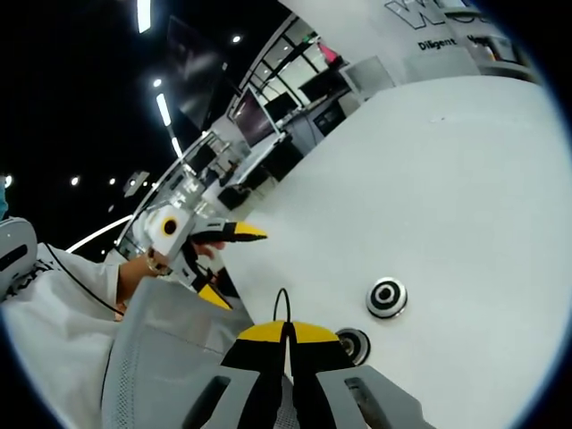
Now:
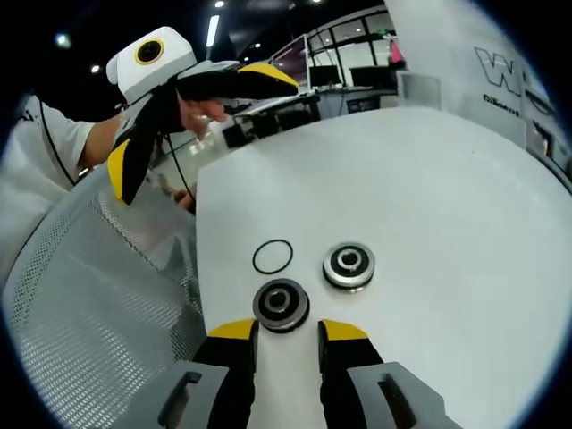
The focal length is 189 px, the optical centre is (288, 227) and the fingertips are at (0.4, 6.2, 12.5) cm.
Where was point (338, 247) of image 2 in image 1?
[372, 287]
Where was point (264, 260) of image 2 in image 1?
[318, 318]
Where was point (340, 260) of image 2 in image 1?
[378, 298]
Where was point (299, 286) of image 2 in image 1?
[355, 330]
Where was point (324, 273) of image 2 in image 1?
[370, 311]
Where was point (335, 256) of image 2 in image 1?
[373, 296]
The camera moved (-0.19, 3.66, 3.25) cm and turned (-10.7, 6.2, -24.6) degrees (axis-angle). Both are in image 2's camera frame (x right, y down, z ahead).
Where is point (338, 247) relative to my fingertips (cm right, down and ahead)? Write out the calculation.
Match in image 1: (372, 287)
Lens distortion: too large to triangulate
Depth by eye ≈ 15.7 cm
Right of the camera ≈ 4.3 cm
Down from the camera ≈ 1.7 cm
From the fingertips = (right, down, depth) - fingertips = (4.3, 1.7, 15.7) - (0.4, 6.2, 12.5) = (3.9, -4.5, 3.2) cm
If I closed now, would that point be between the fingertips? no
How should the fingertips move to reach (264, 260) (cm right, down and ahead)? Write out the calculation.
Match in image 1: (318, 318)
Lens distortion: too large to triangulate
Depth by eye ≈ 19.0 cm
Right of the camera = (x - centre x) × depth / focal length = (264 - 288) × 19.0 / 189 = -2.4 cm
Down from the camera = (y - centre y) × depth / focal length = (260 - 227) × 19.0 / 189 = 3.3 cm
From the fingertips = (right, down, depth) - fingertips = (-2.4, 3.3, 19.0) - (0.4, 6.2, 12.5) = (-2.8, -2.9, 6.5) cm
If I closed now, would that point be between the fingertips? no
